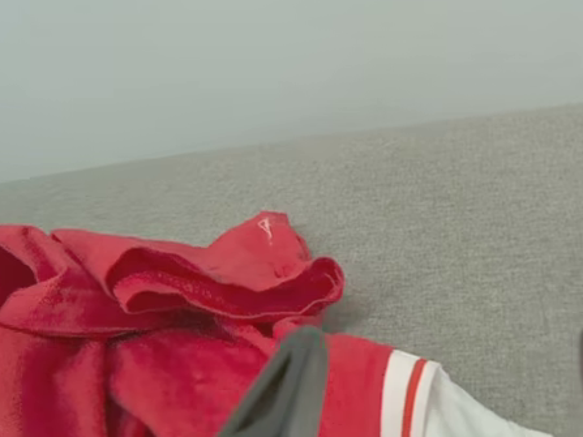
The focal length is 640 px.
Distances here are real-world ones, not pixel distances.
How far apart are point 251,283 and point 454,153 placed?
19.4cm

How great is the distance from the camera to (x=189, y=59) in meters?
0.68

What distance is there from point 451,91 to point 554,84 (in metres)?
0.10

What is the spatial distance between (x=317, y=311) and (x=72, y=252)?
0.320 ft

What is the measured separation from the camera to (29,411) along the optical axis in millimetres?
241

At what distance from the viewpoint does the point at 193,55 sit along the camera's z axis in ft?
2.21

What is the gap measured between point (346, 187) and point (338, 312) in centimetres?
11.8

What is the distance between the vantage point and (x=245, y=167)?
469 millimetres

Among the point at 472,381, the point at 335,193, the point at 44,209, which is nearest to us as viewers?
the point at 472,381

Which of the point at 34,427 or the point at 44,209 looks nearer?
the point at 34,427

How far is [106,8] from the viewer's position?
0.67 metres

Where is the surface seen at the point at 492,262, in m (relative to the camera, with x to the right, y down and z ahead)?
(0.094, 0.019, 0.292)

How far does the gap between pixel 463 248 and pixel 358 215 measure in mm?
73

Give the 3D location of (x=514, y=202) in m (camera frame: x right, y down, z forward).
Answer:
(0.118, -0.010, 0.331)

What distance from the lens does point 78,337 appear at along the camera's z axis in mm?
268

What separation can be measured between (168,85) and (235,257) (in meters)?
0.44

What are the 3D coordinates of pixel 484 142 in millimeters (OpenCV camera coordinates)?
(124, -51, 409)

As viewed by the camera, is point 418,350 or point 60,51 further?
point 60,51

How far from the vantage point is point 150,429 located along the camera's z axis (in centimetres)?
25.4

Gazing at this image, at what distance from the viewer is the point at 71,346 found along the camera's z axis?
269 mm

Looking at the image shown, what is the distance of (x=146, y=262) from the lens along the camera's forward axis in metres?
0.26

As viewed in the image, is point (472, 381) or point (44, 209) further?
point (44, 209)

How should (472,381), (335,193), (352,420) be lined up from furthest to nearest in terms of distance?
(335,193) > (472,381) > (352,420)
